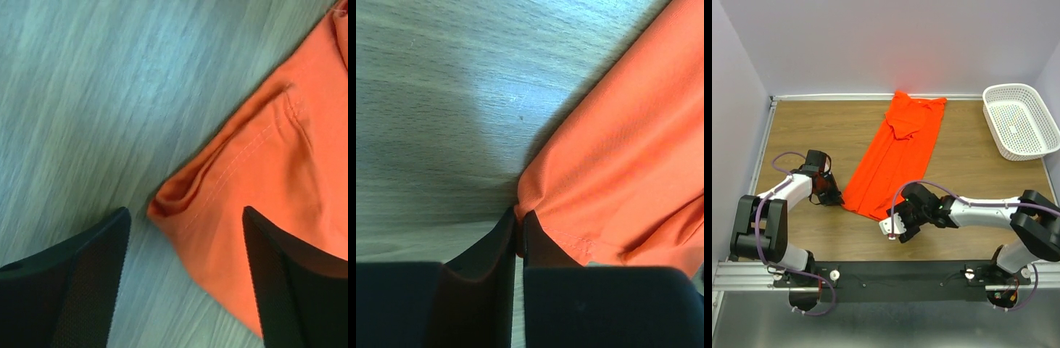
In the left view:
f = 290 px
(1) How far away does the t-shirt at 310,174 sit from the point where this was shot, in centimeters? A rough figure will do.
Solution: Depth: 18 centimeters.
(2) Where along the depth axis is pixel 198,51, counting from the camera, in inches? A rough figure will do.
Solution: About 6 inches.
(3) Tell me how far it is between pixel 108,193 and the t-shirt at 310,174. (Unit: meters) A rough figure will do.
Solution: It's about 0.13 meters.
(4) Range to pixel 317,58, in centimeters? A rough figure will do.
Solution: It's roughly 17 centimeters from the lens.
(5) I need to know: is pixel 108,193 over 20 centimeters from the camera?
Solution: no
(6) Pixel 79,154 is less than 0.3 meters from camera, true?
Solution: yes
